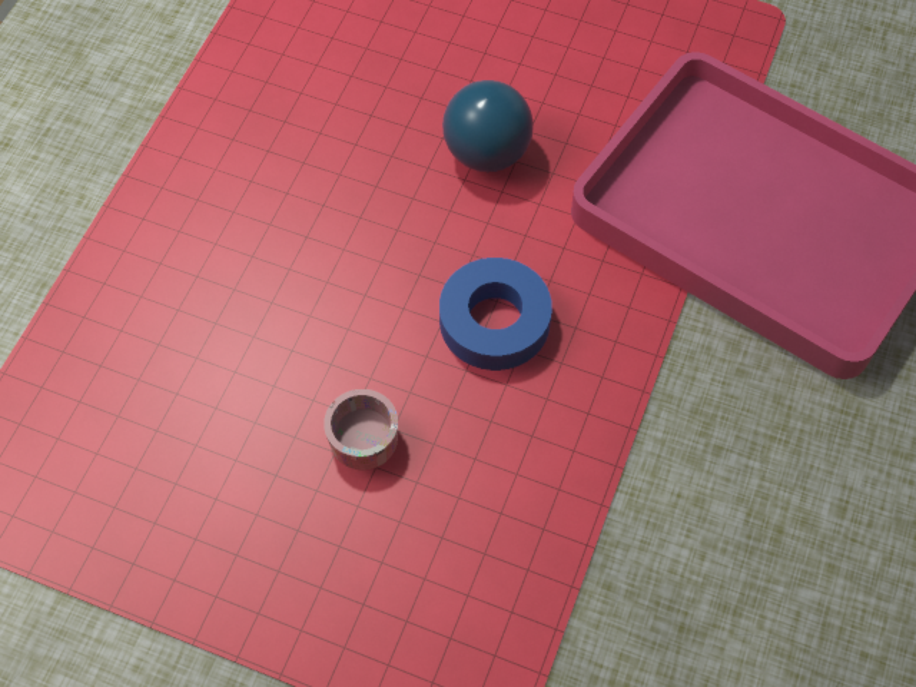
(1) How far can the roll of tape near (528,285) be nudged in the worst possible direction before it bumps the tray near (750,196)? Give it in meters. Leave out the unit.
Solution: 0.052
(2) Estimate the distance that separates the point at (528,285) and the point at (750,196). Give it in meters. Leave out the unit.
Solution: 0.159
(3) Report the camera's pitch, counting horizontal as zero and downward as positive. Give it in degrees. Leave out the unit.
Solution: 62
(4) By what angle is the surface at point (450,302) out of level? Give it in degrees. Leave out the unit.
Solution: 0
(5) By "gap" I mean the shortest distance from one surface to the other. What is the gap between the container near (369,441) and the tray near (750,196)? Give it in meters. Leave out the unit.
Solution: 0.172
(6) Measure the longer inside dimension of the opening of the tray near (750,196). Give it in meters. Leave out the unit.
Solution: 0.192
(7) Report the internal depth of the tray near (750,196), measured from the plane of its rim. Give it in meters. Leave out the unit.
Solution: 0.017
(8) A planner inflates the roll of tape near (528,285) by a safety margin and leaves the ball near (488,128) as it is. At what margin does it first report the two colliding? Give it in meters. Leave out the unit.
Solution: 0.062
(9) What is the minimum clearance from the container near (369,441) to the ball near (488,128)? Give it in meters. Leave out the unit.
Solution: 0.164
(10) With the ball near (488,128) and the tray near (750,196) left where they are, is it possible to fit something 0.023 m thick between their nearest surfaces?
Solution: Yes
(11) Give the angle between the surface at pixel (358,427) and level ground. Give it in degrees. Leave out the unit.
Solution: 0
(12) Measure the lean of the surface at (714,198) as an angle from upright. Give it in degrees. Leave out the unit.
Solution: 90
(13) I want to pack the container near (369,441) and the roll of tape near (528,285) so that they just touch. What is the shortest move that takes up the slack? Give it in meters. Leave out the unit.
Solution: 0.054
